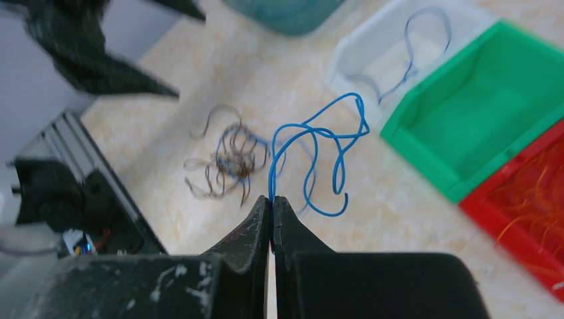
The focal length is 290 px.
The point at [413, 104] sits 33.7 cm from the camera.
The point at [473, 124] sits 36.9 cm from the camera.
The point at [334, 284] sits 3.1 cm from the camera.
The point at [546, 183] sits 30.2 cm from the camera.
The point at [483, 73] sits 37.9 cm from the camera.
The point at [155, 131] sits 53.5 cm from the camera.
In this image, the depth of the point at [288, 76] is roughly 49.0 cm.
The point at [546, 183] lies at a distance from the point at [483, 73] of about 16.1 cm.
